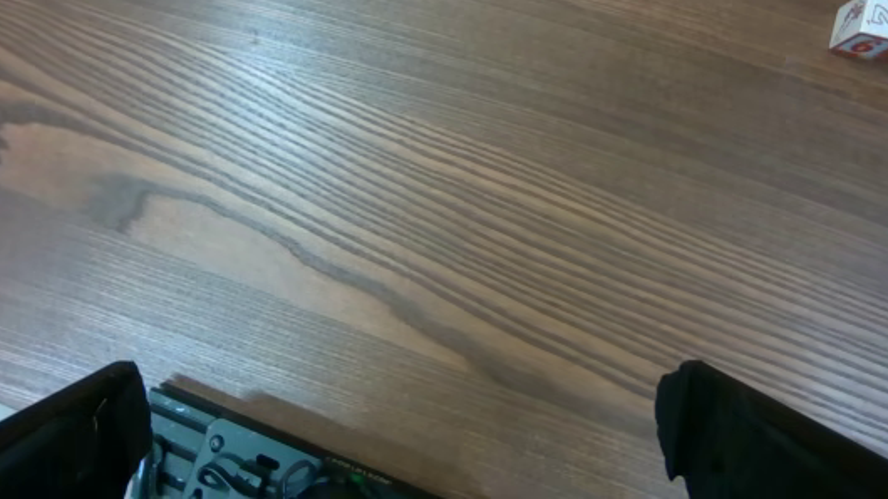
In this wrist-cam shot, is the stray cube located at [873, 20] on the left or the right side of the fingers?
Options: left | right
right
how much further does the gripper need to advance to be level with the stray cube located at [873, 20]
Options: 0.288 metres | 0.633 metres
0.288 metres
How much should the hand move up or down, in its own frame, to line up with the stray cube located at [873, 20]?
Options: down 0.023 metres | up 0.023 metres
up 0.023 metres
